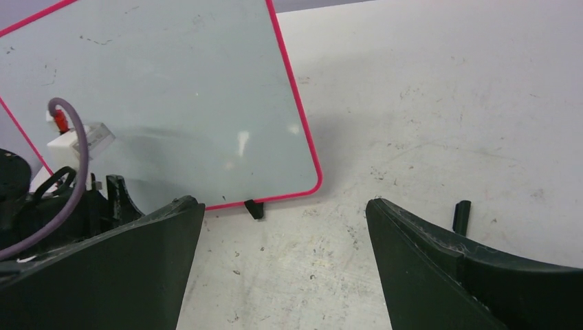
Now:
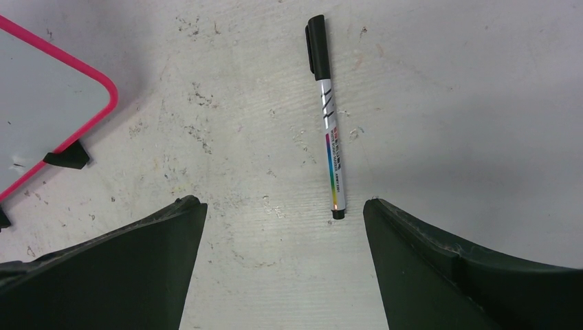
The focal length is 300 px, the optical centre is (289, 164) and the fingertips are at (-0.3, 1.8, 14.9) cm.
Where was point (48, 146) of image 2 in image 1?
[253, 195]
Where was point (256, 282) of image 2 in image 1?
out of view
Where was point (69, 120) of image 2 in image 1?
[281, 188]
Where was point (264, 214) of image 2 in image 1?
[381, 309]
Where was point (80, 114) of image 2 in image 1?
[291, 187]
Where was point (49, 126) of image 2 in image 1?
[269, 184]
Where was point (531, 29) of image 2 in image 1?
out of view
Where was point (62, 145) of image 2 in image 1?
[260, 199]
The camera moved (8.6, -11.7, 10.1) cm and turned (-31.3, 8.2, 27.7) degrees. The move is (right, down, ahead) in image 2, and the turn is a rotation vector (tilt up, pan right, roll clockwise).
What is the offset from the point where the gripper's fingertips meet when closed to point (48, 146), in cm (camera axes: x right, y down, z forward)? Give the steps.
Same point in image 1: (253, 195)
Lens distortion: small
Without the rotation = (253, 195) rotated by (31.3, -8.2, -27.7) degrees = (183, 54)
Parallax in x = 183 - 48 = 135 px
Pixels from centre = 183 - 289 = -106 px
Depth = (focal length · move right - pixels from centre · move ahead) / parallax = (300 · 8.6 - (-106) · 10.1) / 135 = (2580 - (-1070.6)) / 135 = 3650.6 / 135 = 27.0 cm
Right of the camera ≈ -22.1 cm
Down from the camera ≈ -1.7 cm
From the fingertips = (right, down, depth) - fingertips = (-22.1, -1.7, 27.0) - (-0.3, 1.8, 14.9) = (-21.8, -3.5, 12.1) cm
Would closing now pinch that exact spot? no
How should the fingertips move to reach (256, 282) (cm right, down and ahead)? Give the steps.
Same point in image 1: out of view, so can't triangulate
Depth by eye ≈ 25.8 cm
Right of the camera = (x - centre x) · depth / focal length = (256 - 289) · 25.8 / 300 = -2.8 cm
Down from the camera = (y - centre y) · depth / focal length = (282 - 164) · 25.8 / 300 = 10.1 cm
From the fingertips = (right, down, depth) - fingertips = (-2.8, 10.1, 25.8) - (-0.3, 1.8, 14.9) = (-2.5, 8.3, 10.9) cm
Would closing now pinch that exact spot? no
